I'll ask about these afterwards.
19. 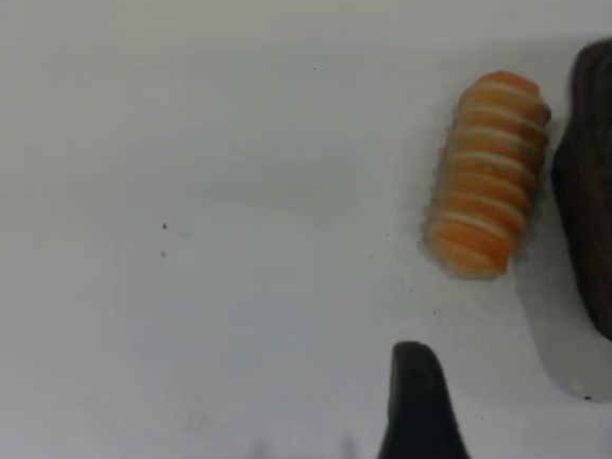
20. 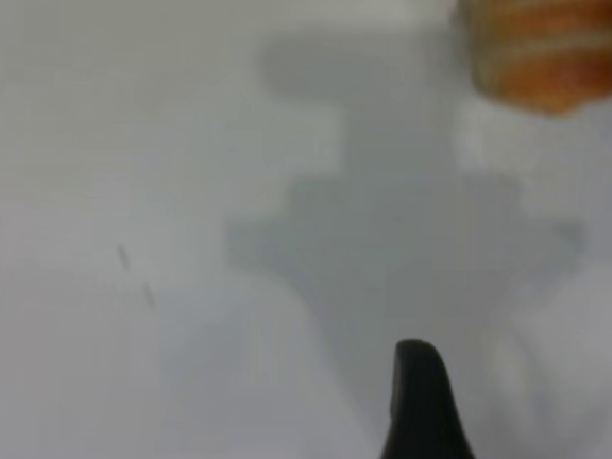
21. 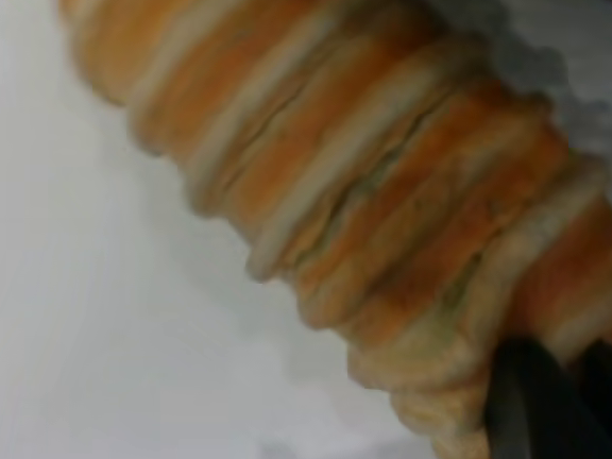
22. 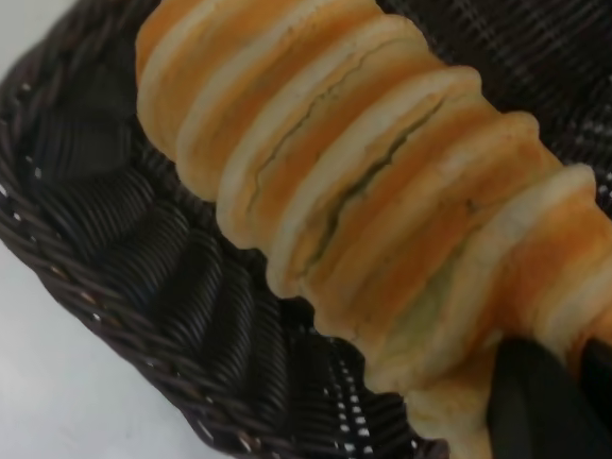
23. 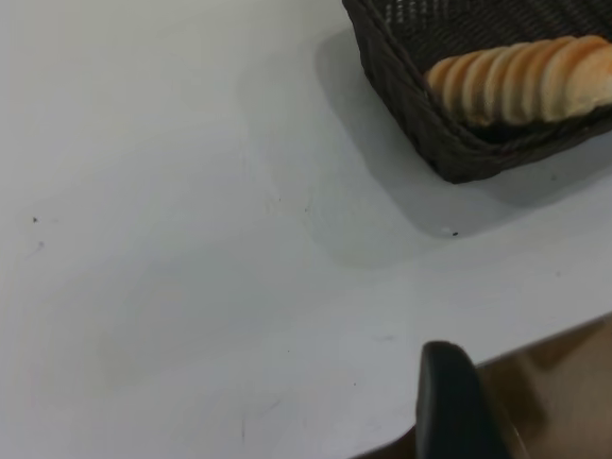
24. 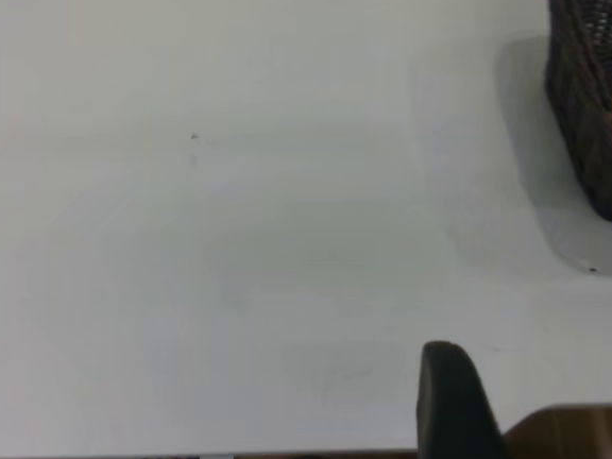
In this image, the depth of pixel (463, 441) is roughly 4 inches.
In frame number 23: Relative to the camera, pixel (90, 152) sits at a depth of 19 inches.
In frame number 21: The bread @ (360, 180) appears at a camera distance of 4 inches.
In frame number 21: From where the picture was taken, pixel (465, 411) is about 4 inches away.
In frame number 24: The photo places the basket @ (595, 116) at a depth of 15 inches.
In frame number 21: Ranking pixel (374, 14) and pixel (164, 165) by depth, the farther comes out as pixel (164, 165).
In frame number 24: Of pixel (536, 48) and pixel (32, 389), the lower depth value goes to pixel (32, 389).
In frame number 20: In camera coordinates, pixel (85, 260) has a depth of 13 inches.
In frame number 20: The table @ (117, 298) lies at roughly 13 inches from the camera.
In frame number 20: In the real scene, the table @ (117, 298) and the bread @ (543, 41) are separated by 9 inches, point to point.
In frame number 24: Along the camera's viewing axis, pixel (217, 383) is 16 inches out.
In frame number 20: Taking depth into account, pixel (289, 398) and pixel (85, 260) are 5 inches apart.
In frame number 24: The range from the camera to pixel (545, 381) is 16 inches.
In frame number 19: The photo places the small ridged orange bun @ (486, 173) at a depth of 16 inches.
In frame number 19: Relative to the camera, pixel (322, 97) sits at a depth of 19 inches.
